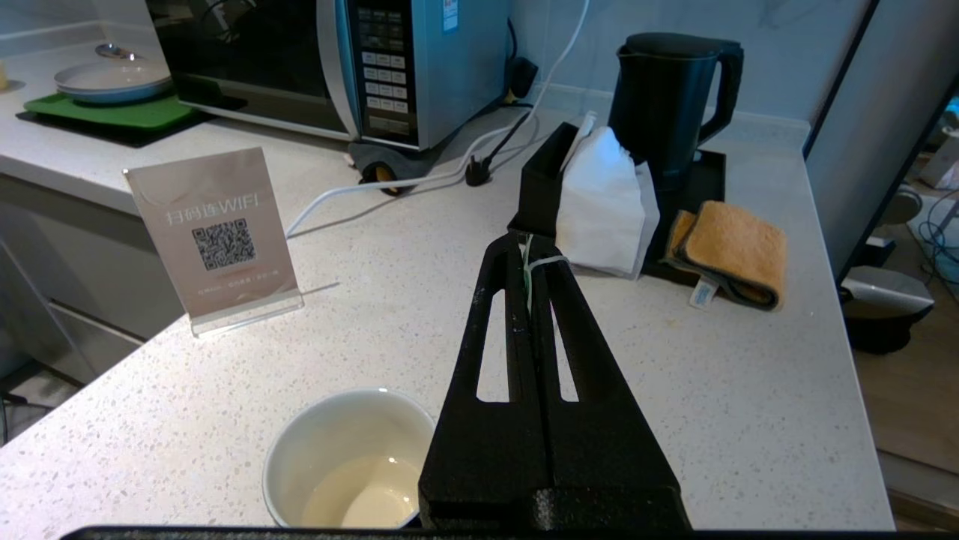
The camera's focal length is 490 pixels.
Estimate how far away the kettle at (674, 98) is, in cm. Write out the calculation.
Actual span ≈ 19.6 cm
Endpoints: (662, 190), (683, 34)
Span in the image = sqrt((683 - 662)^2 + (190 - 34)^2) = 157 px
Depth = focal length * actual span / span in the image = 490 * 19.6 / 157 = 61.2 cm
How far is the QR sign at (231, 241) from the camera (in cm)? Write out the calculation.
Actual span ≈ 4.3 cm
Endpoints: (199, 250), (250, 237)
Span in the image = sqrt((250 - 199)^2 + (250 - 237)^2) = 53 px
Depth = focal length * actual span / span in the image = 490 * 4.3 / 53 = 39.8 cm
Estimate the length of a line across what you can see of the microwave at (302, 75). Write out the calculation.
Actual span ≈ 55.3 cm
Endpoints: (171, 75), (504, 75)
Span in the image = 504 - 171 = 333 px
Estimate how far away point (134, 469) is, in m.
0.338
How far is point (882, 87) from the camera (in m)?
0.738
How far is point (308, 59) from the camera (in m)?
0.670
